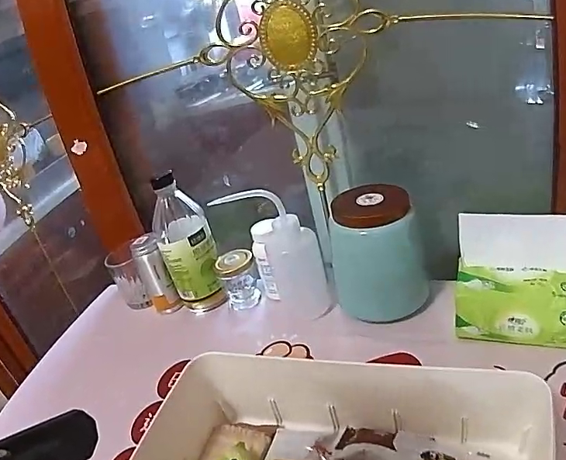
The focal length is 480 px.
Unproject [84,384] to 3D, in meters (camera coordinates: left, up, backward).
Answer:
(0.277, -0.190, -0.582)

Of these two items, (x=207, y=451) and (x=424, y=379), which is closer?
(x=424, y=379)

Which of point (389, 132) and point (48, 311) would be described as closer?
point (389, 132)

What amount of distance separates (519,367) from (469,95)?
30.4 cm

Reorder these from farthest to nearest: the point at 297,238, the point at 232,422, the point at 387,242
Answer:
the point at 297,238
the point at 387,242
the point at 232,422

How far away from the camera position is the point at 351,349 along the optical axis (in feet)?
1.653

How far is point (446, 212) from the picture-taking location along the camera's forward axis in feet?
1.884

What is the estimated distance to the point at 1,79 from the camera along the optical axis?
749 millimetres

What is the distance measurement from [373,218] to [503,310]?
16.3cm

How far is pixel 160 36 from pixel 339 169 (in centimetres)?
29.9

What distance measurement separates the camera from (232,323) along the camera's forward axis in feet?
1.995

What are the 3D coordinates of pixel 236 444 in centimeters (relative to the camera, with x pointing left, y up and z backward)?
(4.8, -19.4, -40.6)

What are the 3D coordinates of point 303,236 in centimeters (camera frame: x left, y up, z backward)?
(-2.3, -0.8, -53.9)

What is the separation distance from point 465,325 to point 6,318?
1161 mm

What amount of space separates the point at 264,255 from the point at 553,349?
358 mm

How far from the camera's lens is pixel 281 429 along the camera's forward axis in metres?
0.421

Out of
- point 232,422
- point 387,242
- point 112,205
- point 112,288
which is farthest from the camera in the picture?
point 112,288

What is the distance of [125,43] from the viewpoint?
601 mm

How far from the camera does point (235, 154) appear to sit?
2.078ft

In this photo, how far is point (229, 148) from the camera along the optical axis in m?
0.632

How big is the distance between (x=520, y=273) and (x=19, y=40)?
86.3 cm

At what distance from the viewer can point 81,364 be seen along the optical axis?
624 millimetres
